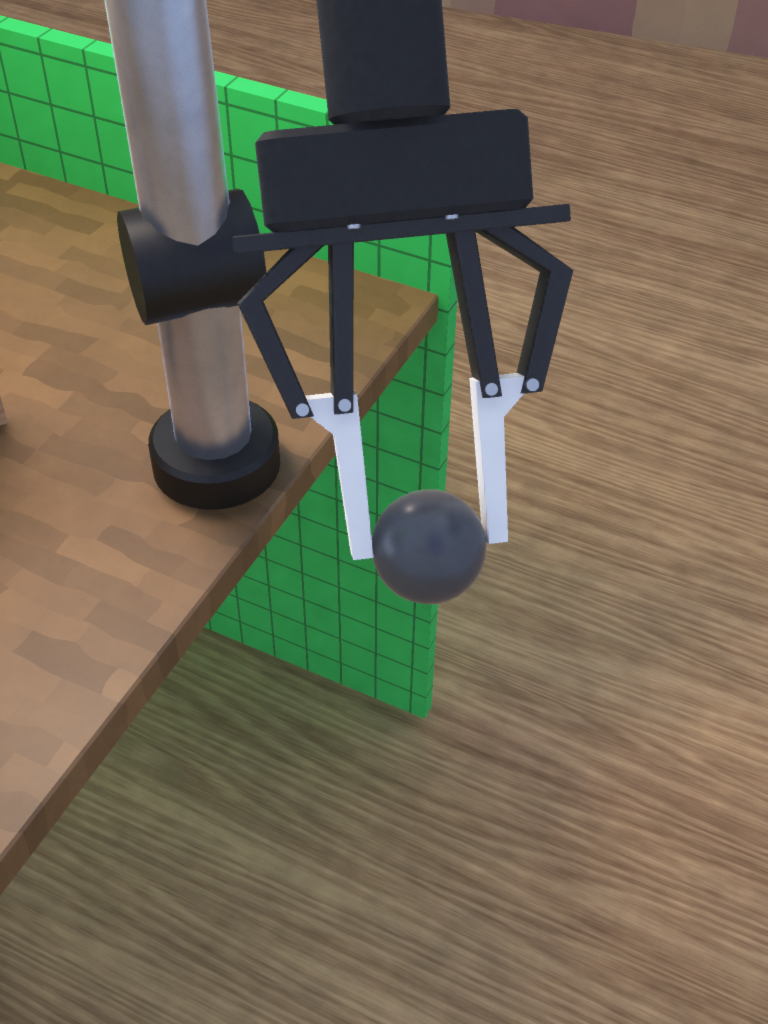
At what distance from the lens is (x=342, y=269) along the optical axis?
1.425 feet

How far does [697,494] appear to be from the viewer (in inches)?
72.61

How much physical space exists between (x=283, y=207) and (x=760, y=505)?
5.002ft

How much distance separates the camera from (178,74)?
0.710m

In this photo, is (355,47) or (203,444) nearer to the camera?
(355,47)

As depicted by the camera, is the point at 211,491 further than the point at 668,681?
No

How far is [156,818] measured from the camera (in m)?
1.467

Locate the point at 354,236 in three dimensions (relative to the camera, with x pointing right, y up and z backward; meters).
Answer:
(-0.010, 0.094, -0.431)

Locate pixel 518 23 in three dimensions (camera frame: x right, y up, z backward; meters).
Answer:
(0.310, 1.125, -2.894)

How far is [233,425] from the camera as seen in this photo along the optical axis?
89.3 centimetres

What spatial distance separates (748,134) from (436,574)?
2368mm

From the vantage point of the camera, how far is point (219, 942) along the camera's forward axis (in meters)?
1.364

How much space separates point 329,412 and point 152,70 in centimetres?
35.3

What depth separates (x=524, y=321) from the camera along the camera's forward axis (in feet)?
6.972

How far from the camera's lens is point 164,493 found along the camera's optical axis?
926mm

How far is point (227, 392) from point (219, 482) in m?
0.068

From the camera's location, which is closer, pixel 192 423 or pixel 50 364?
pixel 192 423
